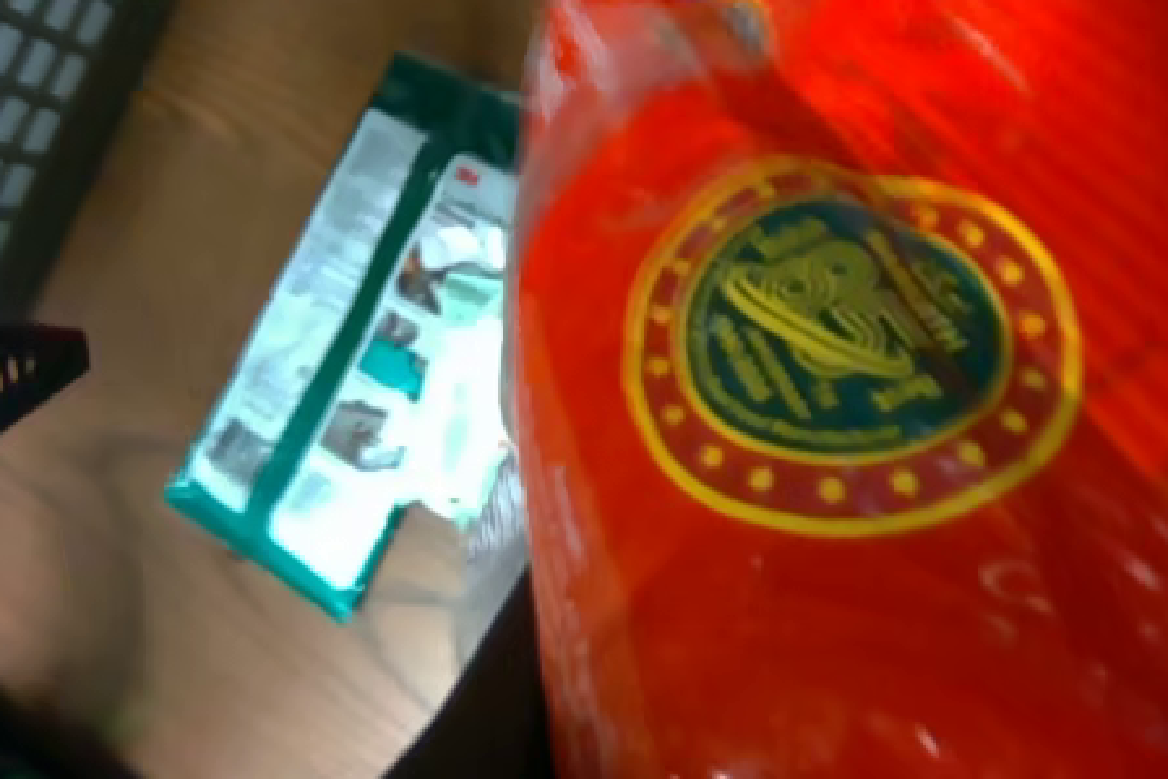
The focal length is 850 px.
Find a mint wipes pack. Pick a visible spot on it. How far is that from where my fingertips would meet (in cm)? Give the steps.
Where the fingertips would meet: at (634, 617), depth ≈ 9.5 cm
Mint wipes pack: at (350, 428), depth ≈ 46.6 cm
Ahead = object depth − fingertip depth = 46.6 − 9.5 = 37.1 cm
Right of the fingertips ≈ -15.7 cm
Down from the fingertips ≈ 3.3 cm
Straight-line distance = √(ahead² + right² + down²) = √(37.1² + (-15.7)² + 3.3²) = 40.4 cm
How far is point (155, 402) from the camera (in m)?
0.52
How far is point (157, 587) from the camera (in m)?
0.50
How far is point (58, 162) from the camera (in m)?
0.52
